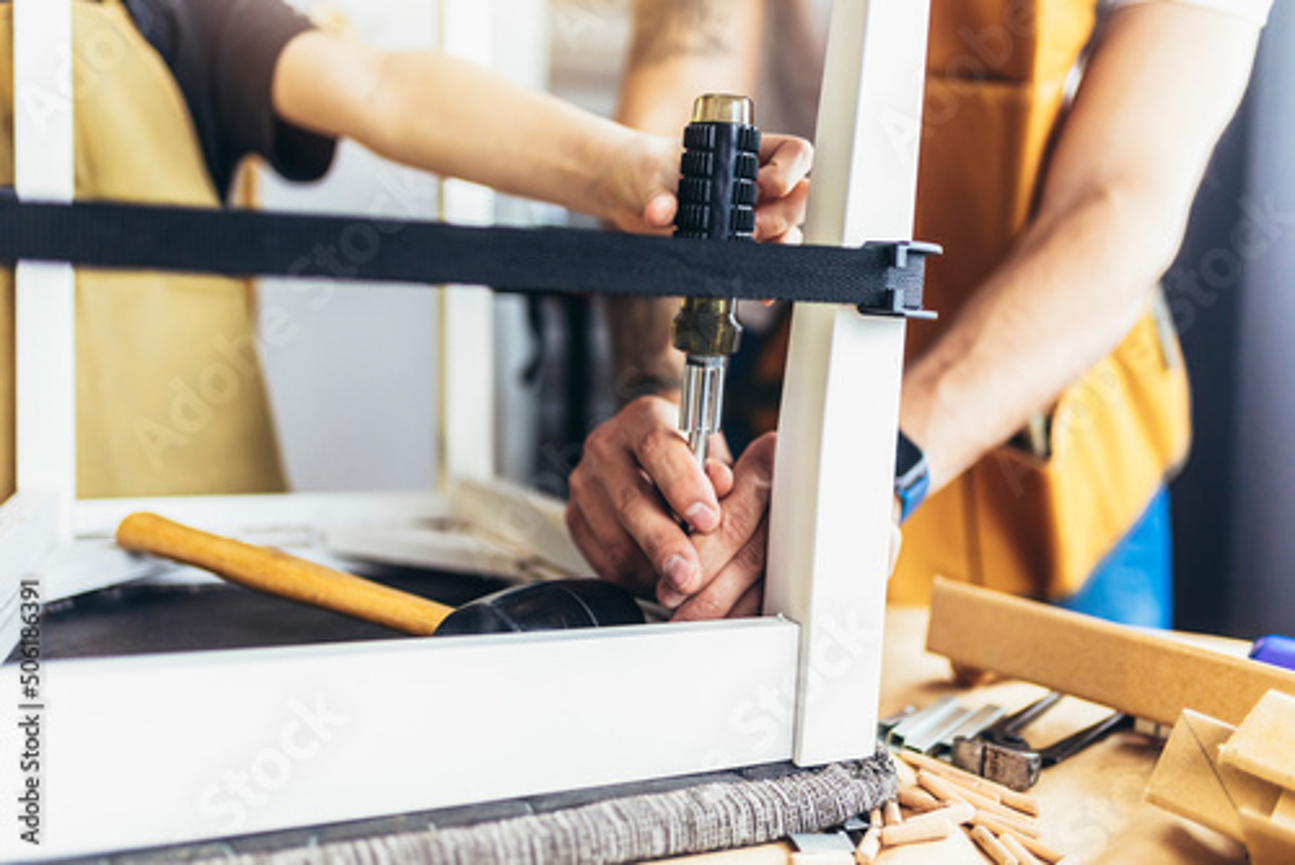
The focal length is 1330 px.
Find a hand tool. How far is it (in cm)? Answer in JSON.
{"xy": [382, 596], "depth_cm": 70.9}
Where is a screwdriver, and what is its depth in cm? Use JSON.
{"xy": [713, 221], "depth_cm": 61.2}
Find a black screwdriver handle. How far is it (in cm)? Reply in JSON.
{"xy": [718, 182], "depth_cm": 61.1}
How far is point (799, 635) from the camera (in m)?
0.635
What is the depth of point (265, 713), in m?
0.556
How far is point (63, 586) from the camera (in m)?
0.797
